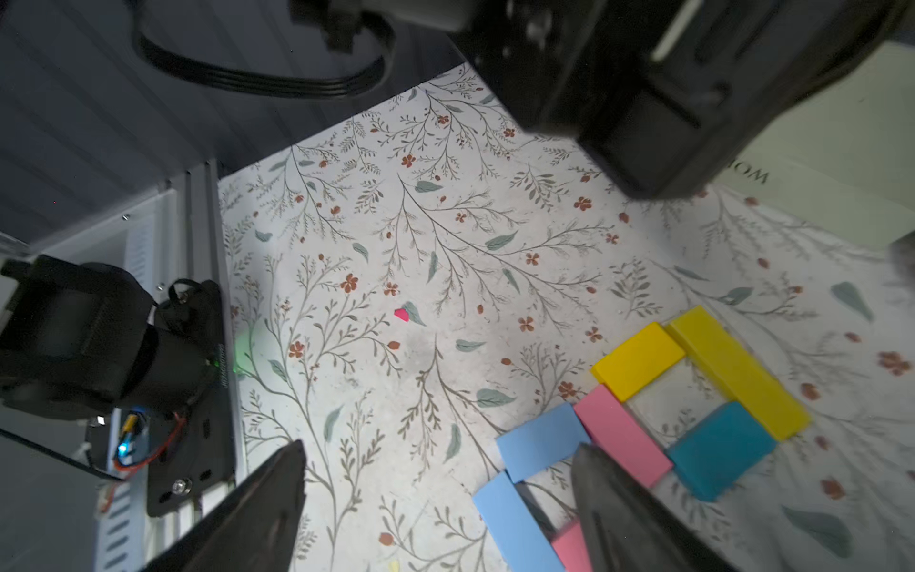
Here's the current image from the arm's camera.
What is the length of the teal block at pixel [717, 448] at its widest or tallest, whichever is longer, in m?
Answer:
0.063 metres
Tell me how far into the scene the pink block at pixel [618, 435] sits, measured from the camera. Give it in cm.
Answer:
22.0 centimetres
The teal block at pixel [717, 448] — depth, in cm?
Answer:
20.8 centimetres
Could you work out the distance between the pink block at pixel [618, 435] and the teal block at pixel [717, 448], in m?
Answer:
0.059 metres
